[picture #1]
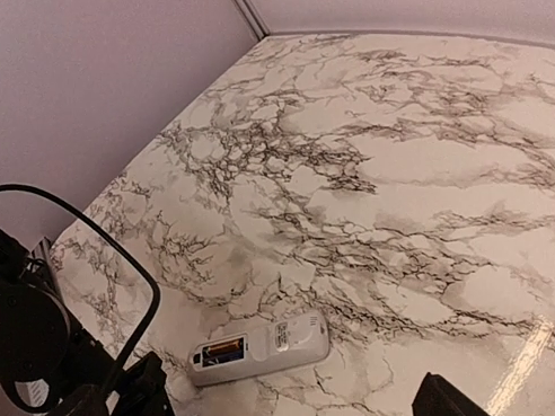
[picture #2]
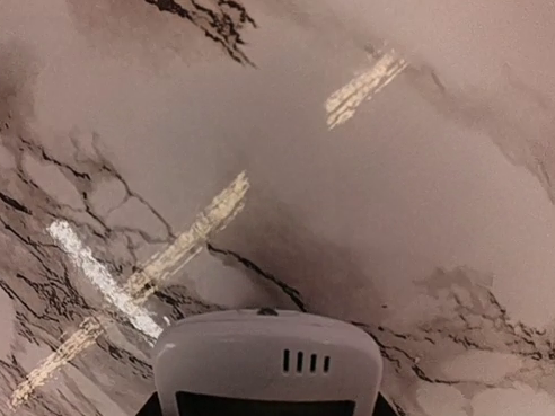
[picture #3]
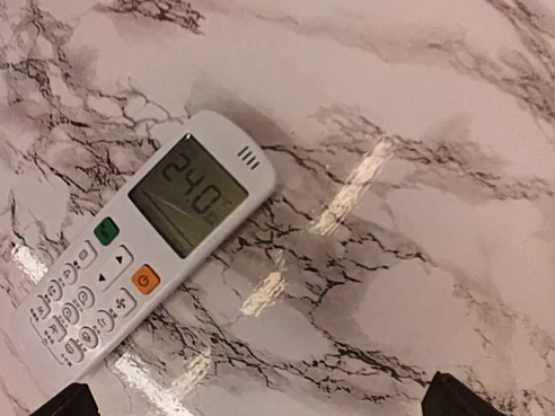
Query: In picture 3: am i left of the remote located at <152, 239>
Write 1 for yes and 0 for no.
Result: 0
